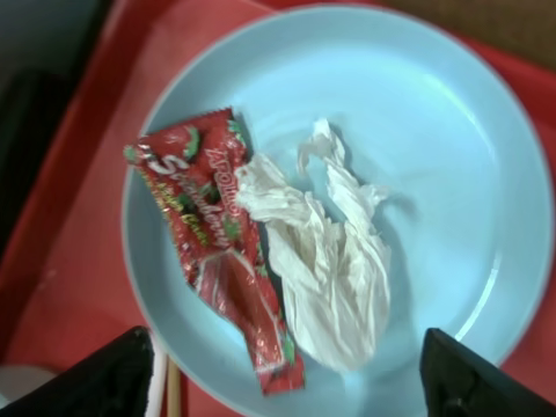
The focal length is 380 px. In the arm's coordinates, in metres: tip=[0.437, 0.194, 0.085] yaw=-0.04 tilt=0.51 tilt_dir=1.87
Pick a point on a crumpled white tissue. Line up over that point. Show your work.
Crumpled white tissue: pixel (323, 272)
Going straight down, the gripper lands at: (315, 296)
Offset right in the image ≈ 0.004 m
Offset up in the image ≈ 0.010 m
Image right, in the arm's axes = (cos(yaw), sin(yaw)) = (cos(-0.04), sin(-0.04)) = (0.999, -0.040)
Image up, in the arm's axes = (-sin(yaw), cos(yaw)) = (0.040, 0.999)
Move = offset right × image right + offset up × image up = 0.004 × (0.999, -0.040) + 0.010 × (0.040, 0.999) = (0.004, 0.010) m
Target = tip + move = (0.437, 0.194) + (0.004, 0.010) = (0.441, 0.204) m
Length of the move = √(0.004² + 0.010²) = 0.011 m
Lined up before the move (within 0.02 m)? 0.011 < 0.02, so yes
